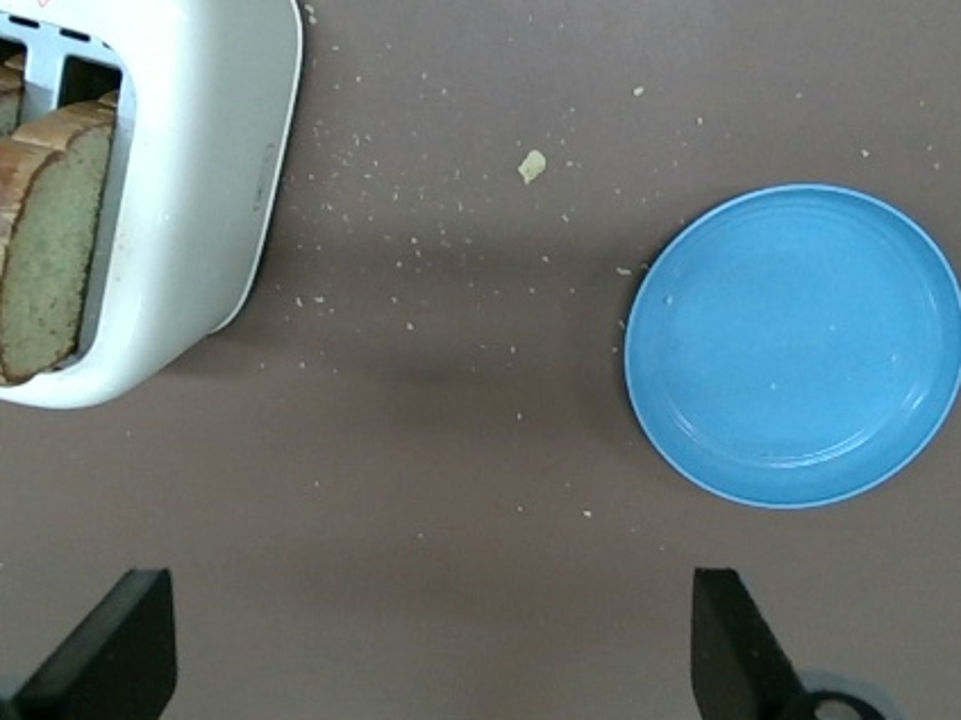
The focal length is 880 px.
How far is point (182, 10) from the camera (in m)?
0.358
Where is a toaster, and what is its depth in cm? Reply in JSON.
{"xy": [137, 12], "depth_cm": 35.4}
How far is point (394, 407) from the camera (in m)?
0.554
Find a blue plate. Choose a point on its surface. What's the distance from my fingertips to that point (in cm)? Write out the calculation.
Where the fingertips would meet: pixel (436, 587), depth ~ 16.4 cm
Blue plate: pixel (798, 325), depth ~ 52.5 cm
Ahead = object depth - fingertip depth = 52.5 - 16.4 = 36.1 cm
Right of the fingertips ~ 19.4 cm
Down from the fingertips ~ -2.0 cm
Straight-line distance = sqrt(ahead**2 + right**2 + down**2) = sqrt(36.1**2 + 19.4**2 + (-2.0)**2) = 41.0 cm
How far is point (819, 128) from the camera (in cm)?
50.6
